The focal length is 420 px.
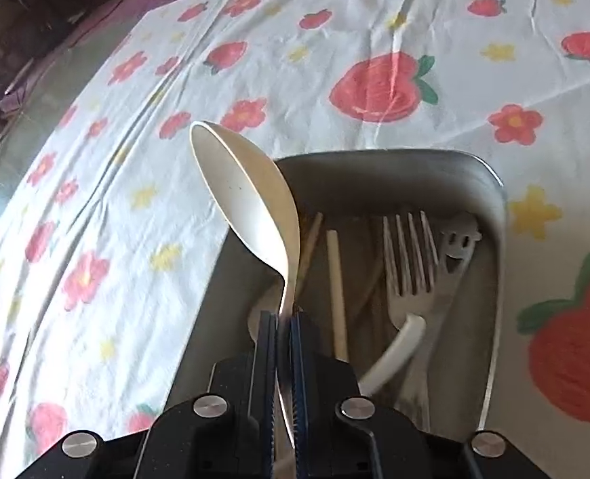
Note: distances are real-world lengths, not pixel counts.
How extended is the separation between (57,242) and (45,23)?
60.50 inches

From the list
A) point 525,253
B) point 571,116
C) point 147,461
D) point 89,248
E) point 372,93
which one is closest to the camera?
point 147,461

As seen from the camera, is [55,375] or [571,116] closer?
[571,116]

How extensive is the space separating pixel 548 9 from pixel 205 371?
371 millimetres

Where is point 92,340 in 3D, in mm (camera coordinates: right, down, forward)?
(-144, 74, 268)

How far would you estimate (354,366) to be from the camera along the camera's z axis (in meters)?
0.193

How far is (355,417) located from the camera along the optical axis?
0.078 meters

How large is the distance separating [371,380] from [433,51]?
251 mm

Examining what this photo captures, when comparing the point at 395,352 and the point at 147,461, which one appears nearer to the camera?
the point at 147,461

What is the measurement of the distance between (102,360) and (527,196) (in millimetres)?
284

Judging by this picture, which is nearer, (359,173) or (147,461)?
(147,461)

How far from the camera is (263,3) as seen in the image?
0.448 metres

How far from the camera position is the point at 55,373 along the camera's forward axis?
0.871ft

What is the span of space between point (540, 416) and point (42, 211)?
469 mm

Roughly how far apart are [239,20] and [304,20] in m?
0.103

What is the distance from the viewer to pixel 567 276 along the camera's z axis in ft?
0.564

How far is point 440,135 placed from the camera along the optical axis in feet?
0.807

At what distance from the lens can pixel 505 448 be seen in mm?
65

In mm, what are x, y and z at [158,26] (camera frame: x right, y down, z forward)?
(-208, -325, 557)

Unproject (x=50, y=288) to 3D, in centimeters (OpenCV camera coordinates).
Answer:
(-21.2, 4.5, 31.9)

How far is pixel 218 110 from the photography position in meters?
0.352

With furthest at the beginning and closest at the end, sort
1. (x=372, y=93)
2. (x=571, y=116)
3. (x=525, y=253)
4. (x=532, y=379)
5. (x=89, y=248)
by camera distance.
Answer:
1. (x=89, y=248)
2. (x=372, y=93)
3. (x=571, y=116)
4. (x=525, y=253)
5. (x=532, y=379)

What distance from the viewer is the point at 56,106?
22.23 inches
